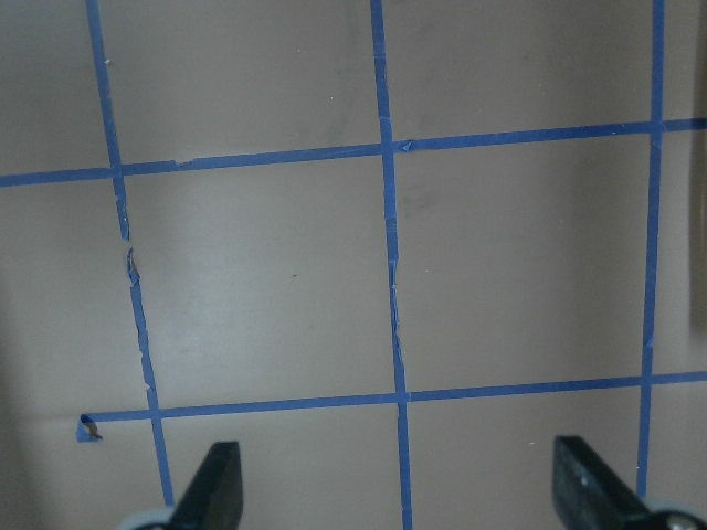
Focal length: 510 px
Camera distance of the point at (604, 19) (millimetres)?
436
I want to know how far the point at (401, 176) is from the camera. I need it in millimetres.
465
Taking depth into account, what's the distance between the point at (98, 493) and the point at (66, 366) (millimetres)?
143
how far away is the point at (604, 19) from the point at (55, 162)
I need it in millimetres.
500
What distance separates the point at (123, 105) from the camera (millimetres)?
455
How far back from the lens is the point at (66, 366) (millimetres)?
507
